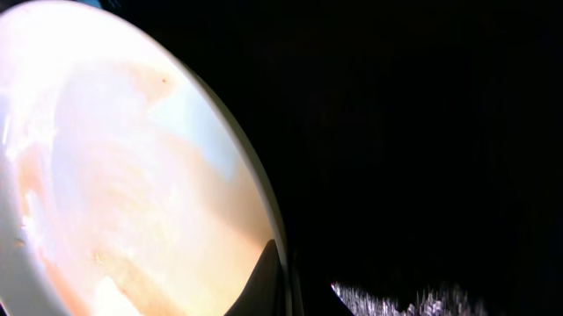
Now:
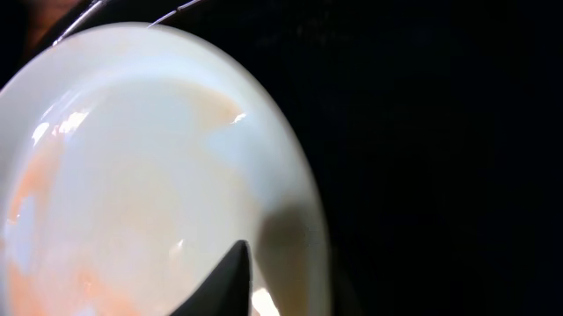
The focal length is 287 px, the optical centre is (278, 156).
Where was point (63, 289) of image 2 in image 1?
[28, 249]
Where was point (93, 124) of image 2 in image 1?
out of view
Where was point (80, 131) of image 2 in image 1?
out of view
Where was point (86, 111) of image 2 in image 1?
out of view
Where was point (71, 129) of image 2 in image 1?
out of view
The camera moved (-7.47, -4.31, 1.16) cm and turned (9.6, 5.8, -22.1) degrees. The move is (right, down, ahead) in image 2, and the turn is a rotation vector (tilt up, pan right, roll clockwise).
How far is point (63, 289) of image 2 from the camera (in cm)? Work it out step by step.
Match in image 1: (28, 249)
Lens distortion: small
With the camera's turn undone = (28, 249) rotated by (-9.6, -5.8, 22.1) degrees = (-71, 191)
Disparity in x = -71 - 63 = -134 px
Pixels from centre = -71 - 278 = -349 px
Depth = (focal length * move right - pixels from centre * move ahead) / disparity = (287 * (-7.47) - (-349) * 1.16) / (-134) = (-2143.89 - (-404.84)) / (-134) = -1739.05 / (-134) = 13.0 cm
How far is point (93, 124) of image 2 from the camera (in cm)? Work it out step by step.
Match in image 1: out of view, so can't triangulate
Estimated depth ~ 13.1 cm
